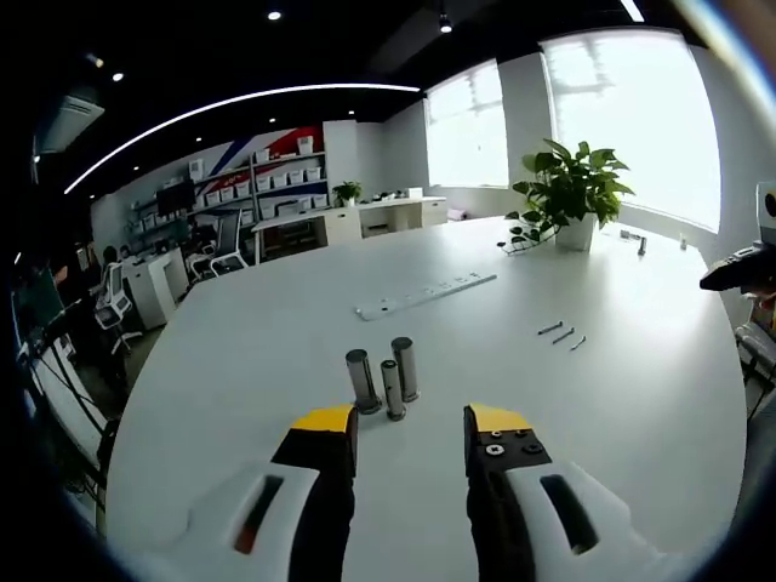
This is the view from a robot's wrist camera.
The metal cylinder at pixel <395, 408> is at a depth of 0.214 meters.
